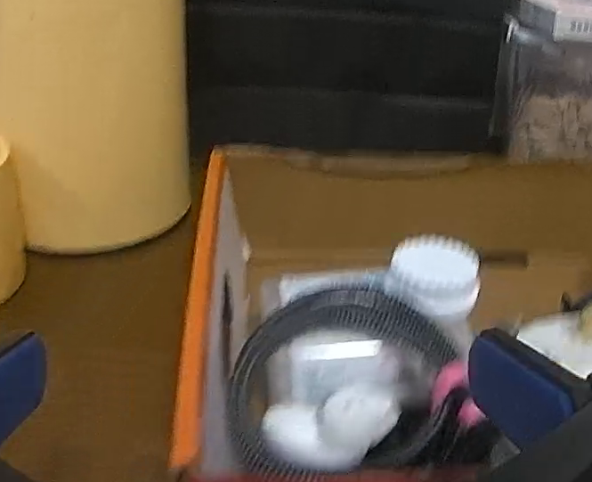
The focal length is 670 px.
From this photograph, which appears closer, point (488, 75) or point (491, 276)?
point (491, 276)

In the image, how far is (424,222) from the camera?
376mm

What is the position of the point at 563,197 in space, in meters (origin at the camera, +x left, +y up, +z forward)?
(-0.159, 0.023, 0.374)

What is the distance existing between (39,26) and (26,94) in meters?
0.039

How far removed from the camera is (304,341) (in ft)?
0.834

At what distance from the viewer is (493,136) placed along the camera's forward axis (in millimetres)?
520

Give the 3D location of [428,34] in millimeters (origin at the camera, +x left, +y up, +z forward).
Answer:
(-98, 149, 462)

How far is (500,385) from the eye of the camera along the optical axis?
123 millimetres

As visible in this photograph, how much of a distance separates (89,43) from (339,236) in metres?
0.175

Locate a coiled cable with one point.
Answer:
[335, 317]

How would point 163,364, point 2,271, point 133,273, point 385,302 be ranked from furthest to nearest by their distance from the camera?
point 133,273 > point 2,271 > point 163,364 > point 385,302

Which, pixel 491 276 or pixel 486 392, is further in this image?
pixel 491 276

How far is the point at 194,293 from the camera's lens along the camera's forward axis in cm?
23.0

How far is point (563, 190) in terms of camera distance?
37.2 centimetres

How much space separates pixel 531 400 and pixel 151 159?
0.309m

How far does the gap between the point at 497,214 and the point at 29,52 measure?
10.96 inches

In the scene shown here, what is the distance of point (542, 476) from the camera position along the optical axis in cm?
7.0

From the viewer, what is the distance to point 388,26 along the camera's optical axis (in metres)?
0.462

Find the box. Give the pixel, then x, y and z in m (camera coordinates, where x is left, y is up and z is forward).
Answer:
[201, 290], at (0.033, -0.018, 0.232)
